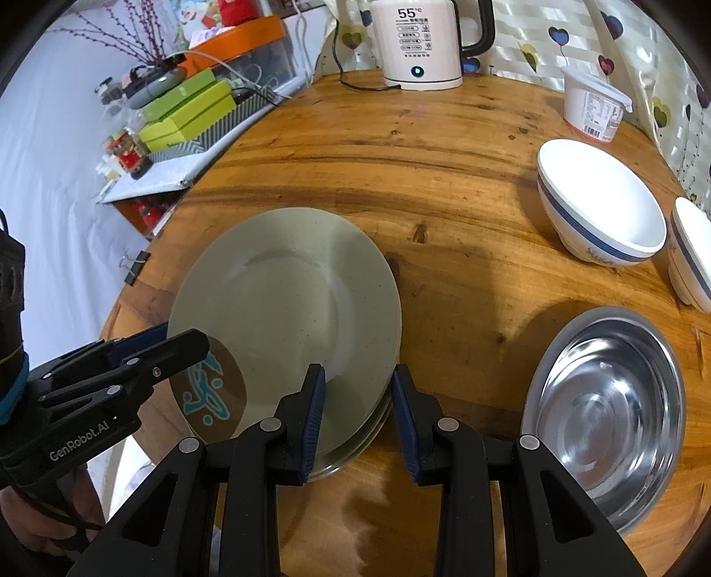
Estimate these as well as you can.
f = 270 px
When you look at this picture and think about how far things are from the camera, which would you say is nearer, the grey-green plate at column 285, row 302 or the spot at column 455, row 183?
The grey-green plate at column 285, row 302

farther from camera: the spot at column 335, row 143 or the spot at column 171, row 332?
The spot at column 335, row 143

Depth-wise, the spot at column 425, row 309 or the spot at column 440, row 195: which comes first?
The spot at column 425, row 309

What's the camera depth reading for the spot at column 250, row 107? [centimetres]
43.3 centimeters

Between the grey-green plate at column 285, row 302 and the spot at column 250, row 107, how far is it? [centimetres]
52.3 centimeters

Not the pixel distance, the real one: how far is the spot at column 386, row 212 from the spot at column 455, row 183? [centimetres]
7.2 centimeters

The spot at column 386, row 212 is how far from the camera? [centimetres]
21.3 centimeters

